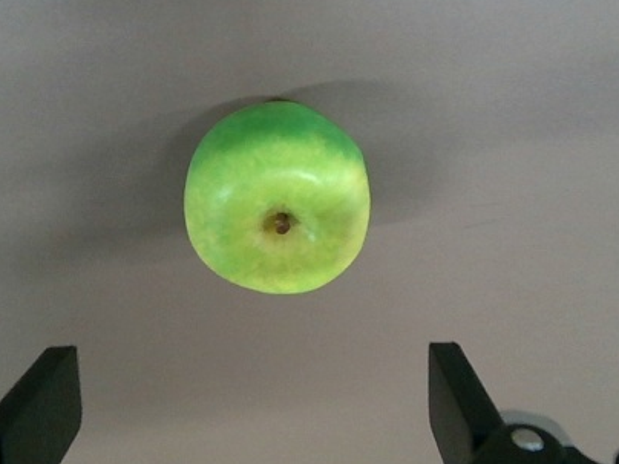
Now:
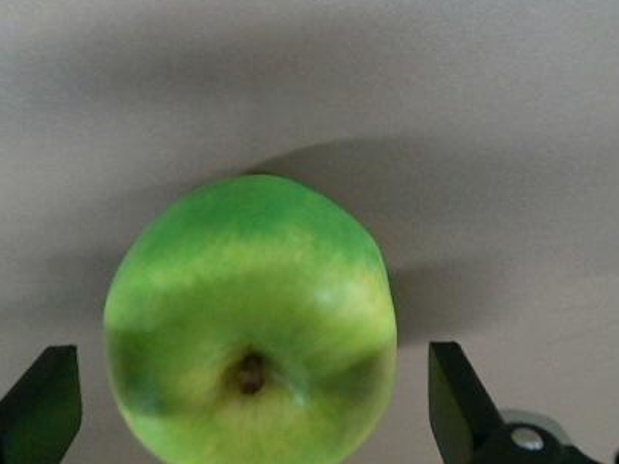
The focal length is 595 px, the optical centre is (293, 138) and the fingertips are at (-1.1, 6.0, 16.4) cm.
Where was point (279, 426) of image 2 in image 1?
[298, 254]
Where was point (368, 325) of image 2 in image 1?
[355, 195]
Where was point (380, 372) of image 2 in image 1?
[360, 226]
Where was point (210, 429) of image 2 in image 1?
[256, 254]
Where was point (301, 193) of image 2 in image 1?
[313, 115]
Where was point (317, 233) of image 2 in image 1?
[327, 139]
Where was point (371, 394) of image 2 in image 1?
[354, 238]
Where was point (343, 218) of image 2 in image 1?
[341, 132]
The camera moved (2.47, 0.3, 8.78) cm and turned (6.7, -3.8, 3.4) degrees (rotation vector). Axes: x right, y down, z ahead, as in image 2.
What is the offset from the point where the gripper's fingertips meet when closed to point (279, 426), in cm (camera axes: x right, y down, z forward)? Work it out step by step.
In image 1: (298, 254)
Lens distortion: small
Corrected for the turn = (298, 254) rotated by (-6.7, 3.8, -3.4) degrees = (348, 327)
Parallax in y = 327 - 426 = -99 px
Pixels from centre = 327 - 138 = 189 px
Depth = (focal length · move down - pixels from centre · move ahead) / parallax = (595 · 0.3 - 189 · 8.78) / (-99) = (178.5 - 1659.42) / (-99) = -1480.92 / (-99) = 15.0 cm
Right of the camera = (x - centre x) · depth / focal length = (279 - 293) · 15.0 / 595 = -0.4 cm
Down from the camera = (y - centre y) · depth / focal length = (426 - 138) · 15.0 / 595 = 7.3 cm
Offset = (right, down, depth) - fingertips = (-0.4, 7.3, 15.0) - (-1.1, 6.0, 16.4) = (0.7, 1.3, -1.4) cm
Between the fingers? maybe
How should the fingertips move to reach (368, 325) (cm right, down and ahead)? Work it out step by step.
In image 1: (355, 195)
Lens distortion: small
Corrected for the turn = (355, 195) rotated by (-6.7, 3.8, -3.4) degrees = (402, 262)
Parallax in y = 262 - 325 = -63 px
Pixels from centre = 262 - 138 = 124 px
Depth = (focal length · move down - pixels from centre · move ahead) / parallax = (595 · 0.3 - 124 · 8.78) / (-63) = (178.5 - 1088.72) / (-63) = -910.22 / (-63) = 14.4 cm
Right of the camera = (x - centre x) · depth / focal length = (368 - 293) · 14.4 / 595 = 1.8 cm
Down from the camera = (y - centre y) · depth / focal length = (325 - 138) · 14.4 / 595 = 4.5 cm
Offset = (right, down, depth) - fingertips = (1.8, 4.5, 14.4) - (-1.1, 6.0, 16.4) = (2.9, -1.5, -2.0) cm
Between the fingers? maybe
